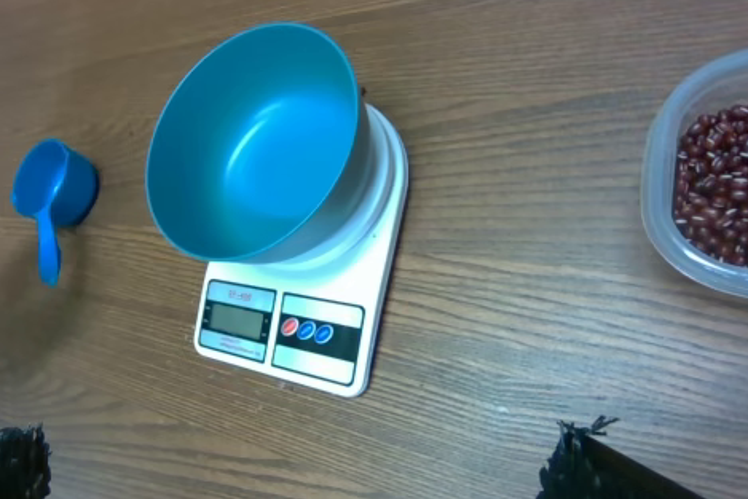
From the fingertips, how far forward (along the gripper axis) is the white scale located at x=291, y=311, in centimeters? 26
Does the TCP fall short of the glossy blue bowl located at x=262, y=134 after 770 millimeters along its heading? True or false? False.
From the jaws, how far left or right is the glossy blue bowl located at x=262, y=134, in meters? left by 0.03
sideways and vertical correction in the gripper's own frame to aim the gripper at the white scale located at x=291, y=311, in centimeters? left by 1, down by 12
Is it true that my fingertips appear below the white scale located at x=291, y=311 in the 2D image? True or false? True.
